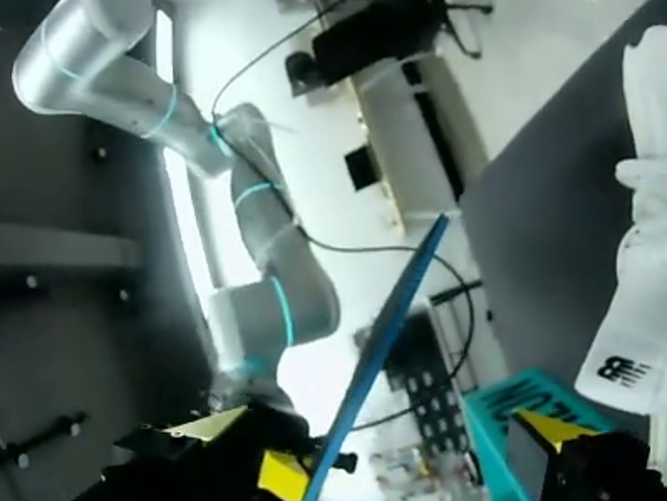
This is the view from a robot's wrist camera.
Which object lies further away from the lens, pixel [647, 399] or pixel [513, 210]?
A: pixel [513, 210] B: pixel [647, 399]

A: pixel [513, 210]

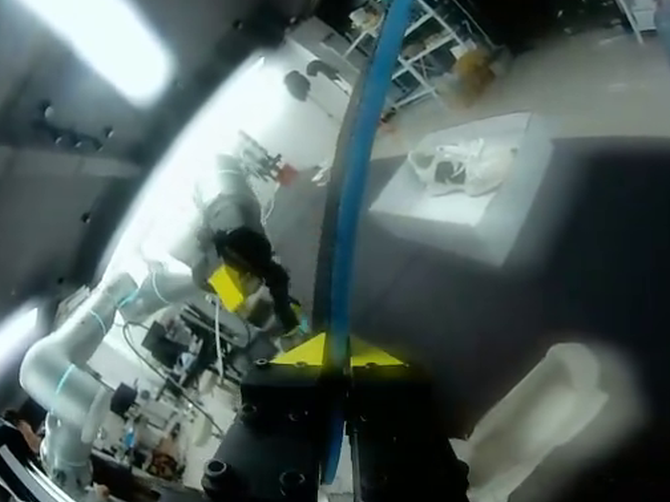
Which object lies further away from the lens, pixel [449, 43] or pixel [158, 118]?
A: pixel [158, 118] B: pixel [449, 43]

A: pixel [158, 118]

